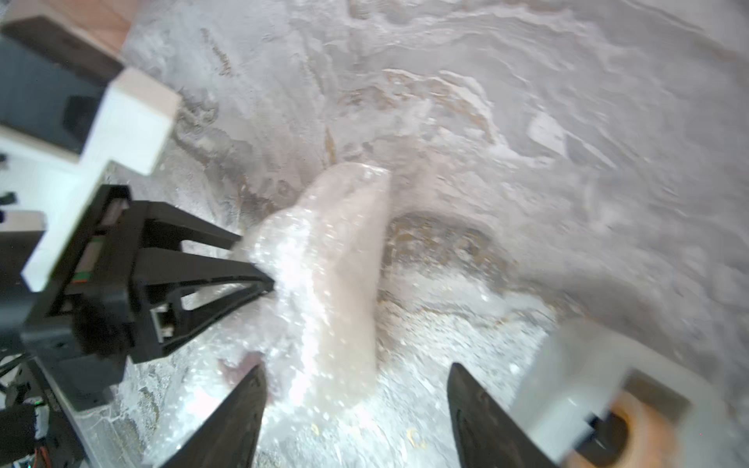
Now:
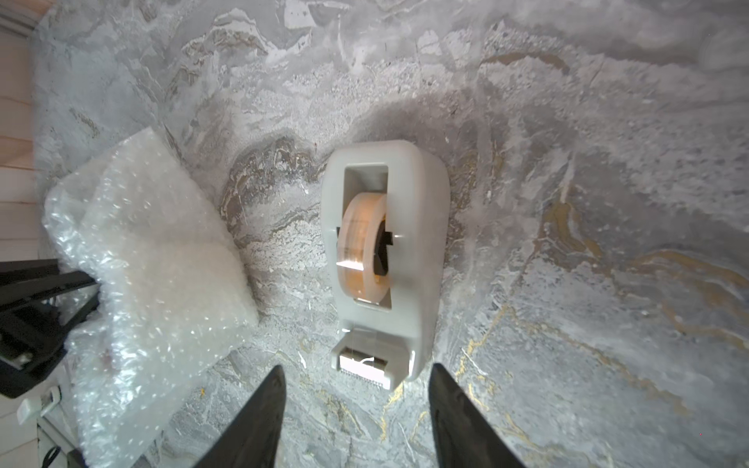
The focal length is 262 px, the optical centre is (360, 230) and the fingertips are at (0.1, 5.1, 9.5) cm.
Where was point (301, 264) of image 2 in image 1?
[445, 360]
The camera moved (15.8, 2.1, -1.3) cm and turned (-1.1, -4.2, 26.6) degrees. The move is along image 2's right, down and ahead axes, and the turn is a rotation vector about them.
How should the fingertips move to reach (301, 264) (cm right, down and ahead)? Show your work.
Same point in image 1: (445, 360)
Lens distortion: small
Corrected for the turn = (445, 360) rotated by (1.1, 4.2, -26.6) degrees = (515, 301)
Parallax in x = 515 − 301 = 214 px
Pixels from centre = 515 − 360 = 155 px
Depth = (focal length × move right − pixels from centre × move ahead) / parallax = (262 × 15.8 − 155 × (-1.3)) / 214 = (4139.6 − (-201.5)) / 214 = 4341.1 / 214 = 20.3 cm
Right of the camera ≈ -4.5 cm
Down from the camera ≈ 2.4 cm
From the fingertips = (right, down, depth) − fingertips = (-4.5, 2.4, 20.3) − (0.1, 5.1, 9.5) = (-4.6, -2.7, 10.8) cm
Between the fingers? no
